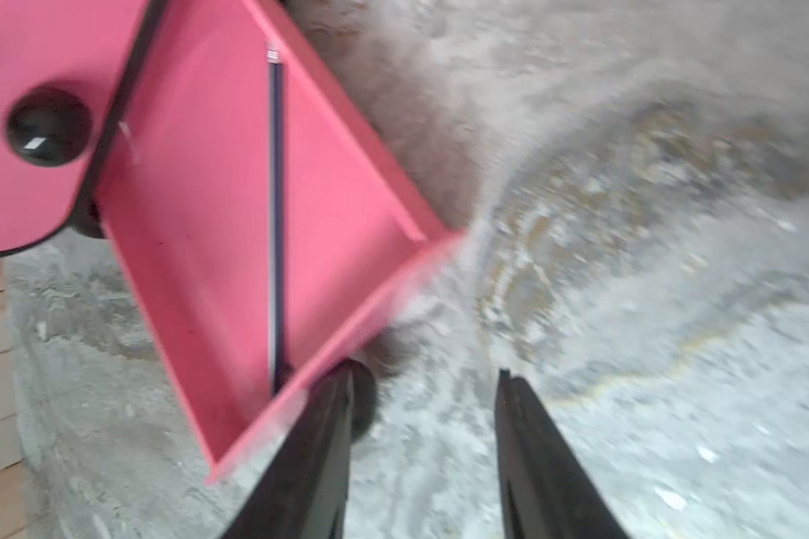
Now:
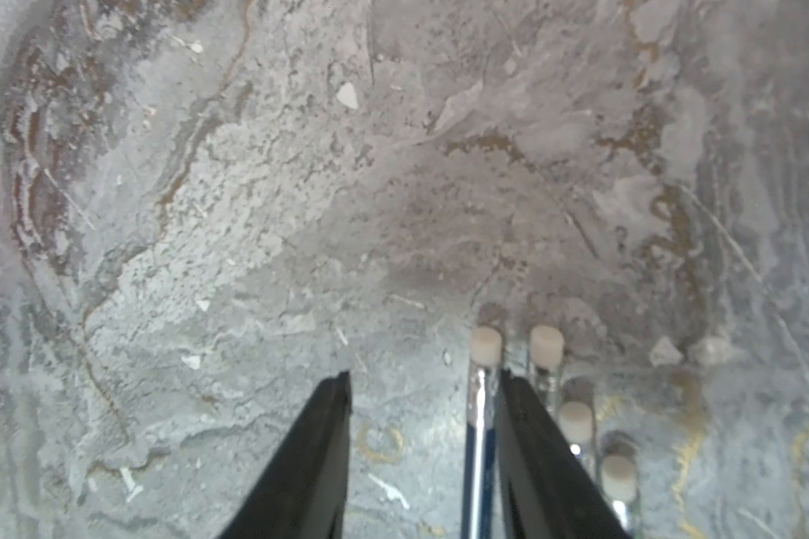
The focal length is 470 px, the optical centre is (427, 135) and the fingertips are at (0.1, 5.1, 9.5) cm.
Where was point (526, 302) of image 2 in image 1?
out of view
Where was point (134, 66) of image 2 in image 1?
[690, 216]
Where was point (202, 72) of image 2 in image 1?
[785, 248]
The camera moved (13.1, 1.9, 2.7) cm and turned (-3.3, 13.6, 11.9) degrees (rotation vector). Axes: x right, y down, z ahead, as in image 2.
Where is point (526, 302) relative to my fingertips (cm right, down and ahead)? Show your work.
Match in image 1: out of view, so can't triangulate
Depth by eye ~ 10.5 cm
Right of the camera ~ 2.2 cm
Down from the camera ~ 3.5 cm
From the fingertips = (right, down, depth) - fingertips = (2.2, 3.5, 10.5) - (0.1, 5.1, 9.5) = (2.1, -1.6, 1.0) cm
Is that point where the fingertips would close? no
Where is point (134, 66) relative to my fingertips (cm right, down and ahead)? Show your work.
Match in image 1: (690, 216)
Lens distortion: small
Without the rotation = (690, 216) rotated by (3.3, -13.6, -11.9) degrees = (565, 143)
Parallax in x = 565 - 134 = 431 px
Pixels from centre = 565 - 427 = 138 px
Depth = (focal length * move right - pixels from centre * move ahead) / parallax = (470 * 13.1 - 138 * 2.7) / 431 = (6157 - 372.6) / 431 = 5784.4 / 431 = 13.4 cm
Right of the camera ~ -8.4 cm
Down from the camera ~ -1.8 cm
From the fingertips = (right, down, depth) - fingertips = (-8.4, -1.8, 13.4) - (0.1, 5.1, 9.5) = (-8.5, -6.9, 3.9) cm
Is that point where the fingertips would close? no
